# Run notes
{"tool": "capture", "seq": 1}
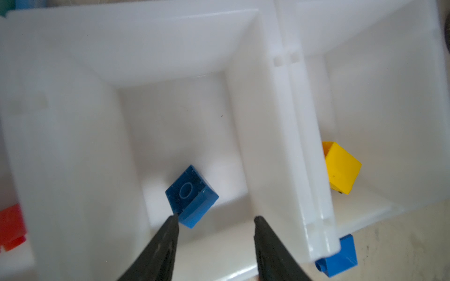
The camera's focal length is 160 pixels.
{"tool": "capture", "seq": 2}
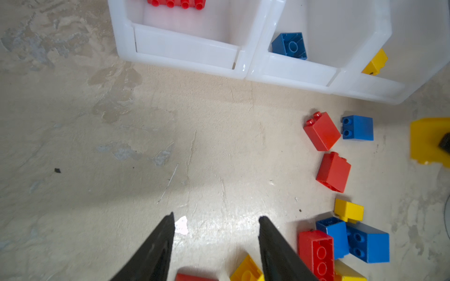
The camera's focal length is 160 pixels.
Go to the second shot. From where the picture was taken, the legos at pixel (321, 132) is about twenty-one centimetres away.
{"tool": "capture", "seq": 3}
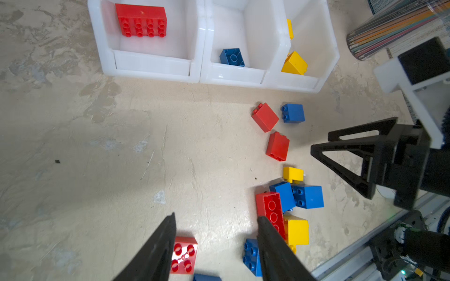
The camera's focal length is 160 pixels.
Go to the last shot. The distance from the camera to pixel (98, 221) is nineteen centimetres.
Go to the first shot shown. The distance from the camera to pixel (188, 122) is fifteen centimetres.
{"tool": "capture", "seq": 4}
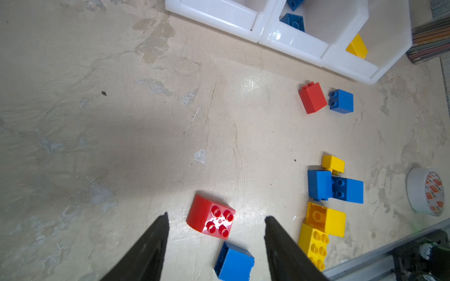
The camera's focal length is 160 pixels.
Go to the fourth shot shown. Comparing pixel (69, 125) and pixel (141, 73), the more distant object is pixel (141, 73).
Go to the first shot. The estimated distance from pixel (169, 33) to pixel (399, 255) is thirty-four centimetres.
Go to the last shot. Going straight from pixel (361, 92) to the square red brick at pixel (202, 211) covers thirty-eight centimetres.
